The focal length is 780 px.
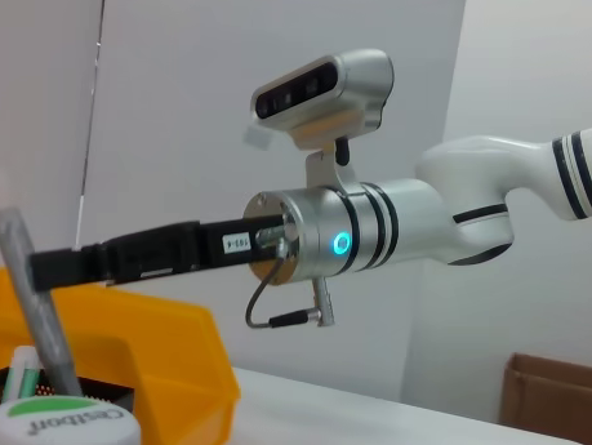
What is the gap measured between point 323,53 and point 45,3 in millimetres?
291

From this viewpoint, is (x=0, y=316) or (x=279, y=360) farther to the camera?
(x=279, y=360)

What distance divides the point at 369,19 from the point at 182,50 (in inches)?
8.30

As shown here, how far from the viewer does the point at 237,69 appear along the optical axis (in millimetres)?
887

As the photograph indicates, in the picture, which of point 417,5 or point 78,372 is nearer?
point 78,372

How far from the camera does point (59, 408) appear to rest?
167 millimetres

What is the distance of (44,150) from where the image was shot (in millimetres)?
829

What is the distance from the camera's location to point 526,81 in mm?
2661

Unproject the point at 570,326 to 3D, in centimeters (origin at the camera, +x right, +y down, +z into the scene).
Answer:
(94.1, 36.0, 272.9)

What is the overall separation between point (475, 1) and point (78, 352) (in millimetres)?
2449

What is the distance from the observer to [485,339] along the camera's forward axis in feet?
9.107

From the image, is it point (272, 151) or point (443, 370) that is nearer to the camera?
point (272, 151)

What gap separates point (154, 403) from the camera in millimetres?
578

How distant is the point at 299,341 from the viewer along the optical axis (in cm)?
89.5

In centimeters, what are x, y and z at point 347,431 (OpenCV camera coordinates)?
(4.7, 19.3, 71.8)

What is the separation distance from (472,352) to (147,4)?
7.101 feet

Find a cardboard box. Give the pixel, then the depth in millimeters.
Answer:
(573, 403), 2372 millimeters

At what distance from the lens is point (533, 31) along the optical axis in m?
2.640
